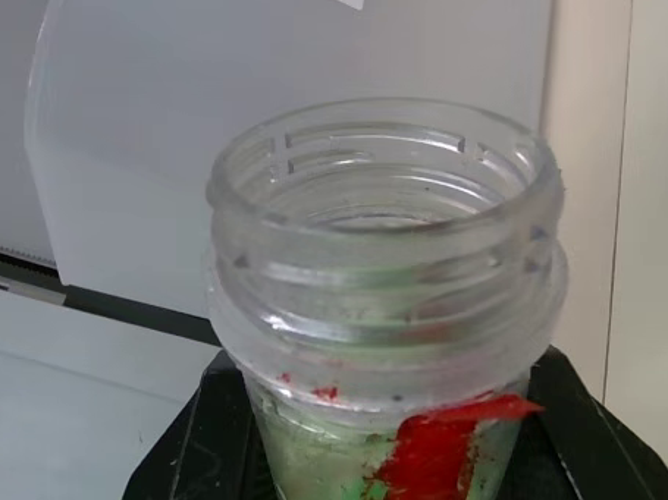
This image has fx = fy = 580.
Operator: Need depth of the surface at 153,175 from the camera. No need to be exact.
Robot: approx. 245 millimetres
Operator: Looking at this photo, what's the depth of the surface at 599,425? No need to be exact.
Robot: approx. 64 millimetres
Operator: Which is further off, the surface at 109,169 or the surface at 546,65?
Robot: the surface at 546,65
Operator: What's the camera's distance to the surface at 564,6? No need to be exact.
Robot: approx. 351 millimetres
